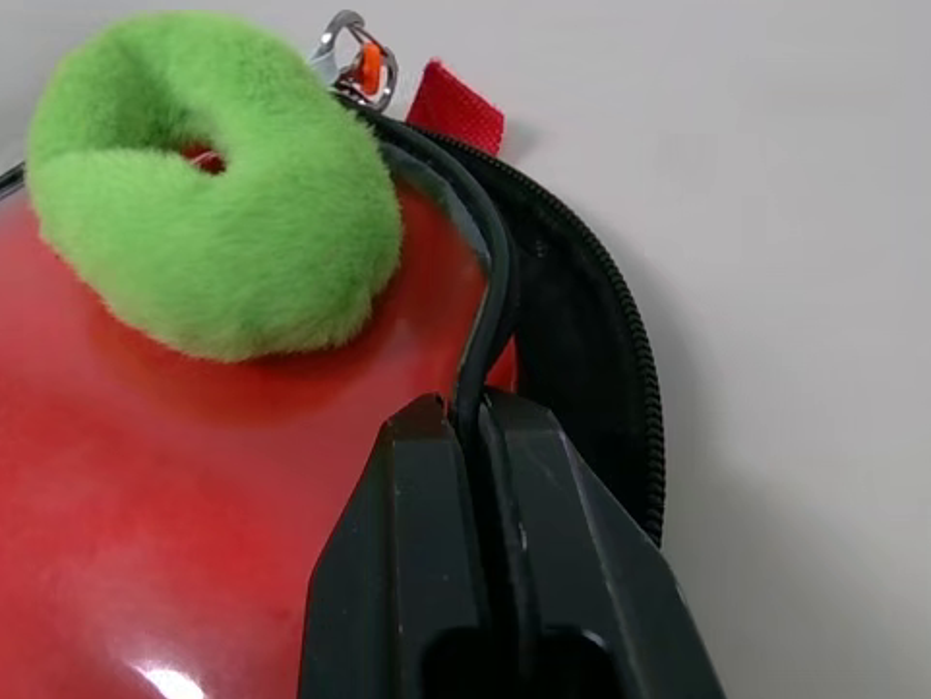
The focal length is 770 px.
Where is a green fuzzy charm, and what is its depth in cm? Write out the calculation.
Pixel: (211, 184)
Edge pixels: (103, 296), (326, 89)
Span in pixels = sqrt((326 - 103)**2 + (296 - 89)**2) = 304 px
True span ~ 4.7 cm
Distance from the camera = focal length * true span / span in pixels = 770 * 4.7 / 304 = 11.9 cm
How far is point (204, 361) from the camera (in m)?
0.115
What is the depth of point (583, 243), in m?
0.126
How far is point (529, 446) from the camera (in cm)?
7.6
